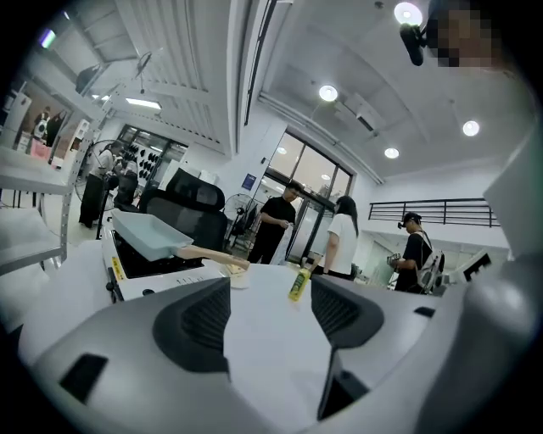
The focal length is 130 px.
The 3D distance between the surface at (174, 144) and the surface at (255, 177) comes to 9.2 feet.
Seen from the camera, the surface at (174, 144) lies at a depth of 10.1 feet.
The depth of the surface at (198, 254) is 0.8 feet.
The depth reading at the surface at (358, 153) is 13.7 feet.
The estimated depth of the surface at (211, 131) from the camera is 8.9 feet.
